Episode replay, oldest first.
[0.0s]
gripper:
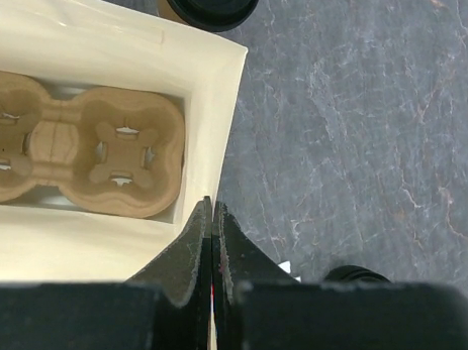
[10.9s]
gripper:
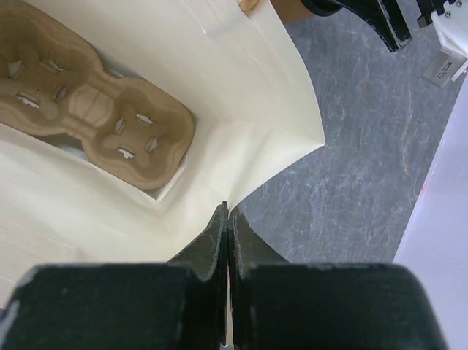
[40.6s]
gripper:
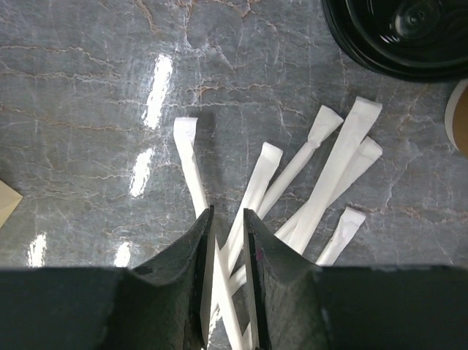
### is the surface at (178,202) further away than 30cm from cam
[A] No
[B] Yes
A

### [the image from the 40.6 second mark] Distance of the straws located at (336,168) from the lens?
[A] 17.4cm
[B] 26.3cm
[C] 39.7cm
A

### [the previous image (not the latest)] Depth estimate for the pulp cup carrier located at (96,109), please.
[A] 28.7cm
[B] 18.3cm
A

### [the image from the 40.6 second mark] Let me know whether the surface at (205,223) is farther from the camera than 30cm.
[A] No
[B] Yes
A

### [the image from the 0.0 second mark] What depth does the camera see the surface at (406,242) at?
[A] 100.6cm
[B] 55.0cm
B

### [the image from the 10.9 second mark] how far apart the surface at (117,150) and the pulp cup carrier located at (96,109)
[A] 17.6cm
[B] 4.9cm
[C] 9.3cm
B

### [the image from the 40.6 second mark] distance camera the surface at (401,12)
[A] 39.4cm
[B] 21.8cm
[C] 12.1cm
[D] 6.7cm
C

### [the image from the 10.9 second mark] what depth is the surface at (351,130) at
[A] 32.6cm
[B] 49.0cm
B

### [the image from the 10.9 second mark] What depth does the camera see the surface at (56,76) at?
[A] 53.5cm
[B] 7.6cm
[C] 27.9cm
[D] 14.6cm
C

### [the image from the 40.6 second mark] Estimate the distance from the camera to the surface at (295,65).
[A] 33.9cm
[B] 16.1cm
B

